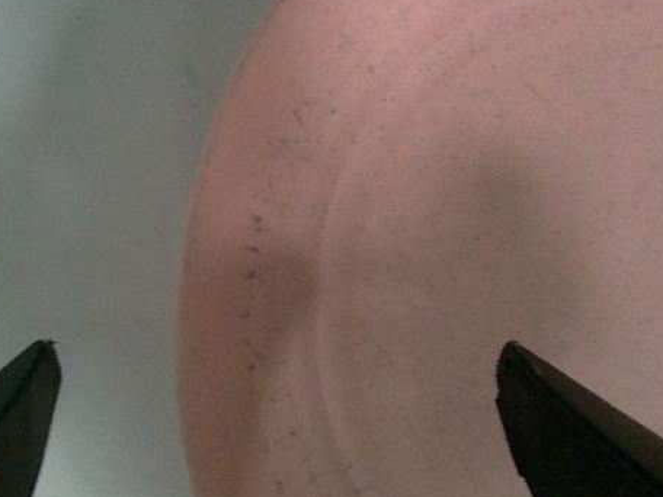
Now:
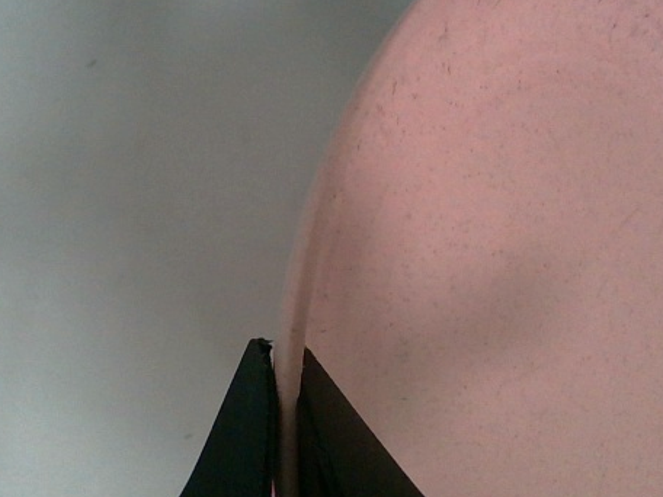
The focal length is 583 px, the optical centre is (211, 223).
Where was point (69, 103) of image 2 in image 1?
out of view
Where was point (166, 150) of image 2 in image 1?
[95, 134]
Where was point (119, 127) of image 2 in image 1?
[11, 111]
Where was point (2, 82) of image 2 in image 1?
out of view
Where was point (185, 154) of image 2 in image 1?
[128, 136]
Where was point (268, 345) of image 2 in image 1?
on the gripper
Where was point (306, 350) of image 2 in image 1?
on the gripper
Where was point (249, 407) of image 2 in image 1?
on the gripper
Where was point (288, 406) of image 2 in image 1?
on the gripper
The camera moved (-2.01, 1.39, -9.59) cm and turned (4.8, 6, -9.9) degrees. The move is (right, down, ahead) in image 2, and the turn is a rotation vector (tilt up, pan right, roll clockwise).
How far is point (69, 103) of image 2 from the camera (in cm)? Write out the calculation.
Same point in image 1: out of view, so can't triangulate
Estimated depth: about 22.4 cm
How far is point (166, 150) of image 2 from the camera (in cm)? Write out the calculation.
Same point in image 1: (95, 134)
Lens distortion: small
Corrected for the turn = (95, 134) rotated by (-4.8, -6, 9.9) degrees = (45, 158)
Disparity in x = 45 - 166 = -121 px
Pixels from centre = 45 - 211 = -166 px
Depth = (focal length * move right - pixels from centre * move ahead) / disparity = (583 * (-2.01) - (-166) * (-9.59)) / (-121) = (-1171.83 - 1591.94) / (-121) = -2763.77 / (-121) = 22.8 cm
